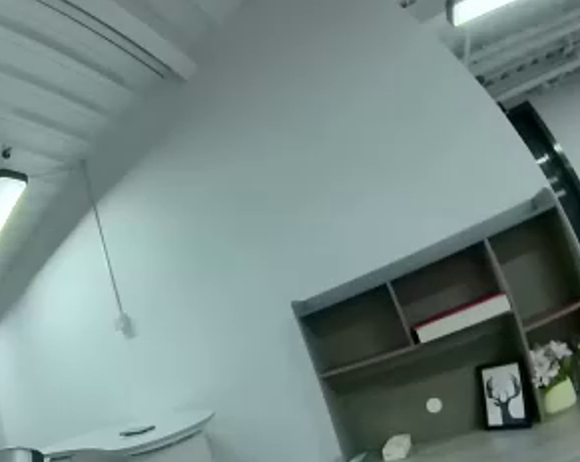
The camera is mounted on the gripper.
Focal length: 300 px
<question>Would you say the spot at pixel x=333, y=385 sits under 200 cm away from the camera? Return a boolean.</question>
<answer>true</answer>
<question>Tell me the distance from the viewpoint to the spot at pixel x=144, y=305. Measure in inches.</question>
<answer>Estimated at 57.0 in.</answer>
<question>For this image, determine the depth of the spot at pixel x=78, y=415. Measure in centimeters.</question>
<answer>Its depth is about 150.3 cm.</answer>
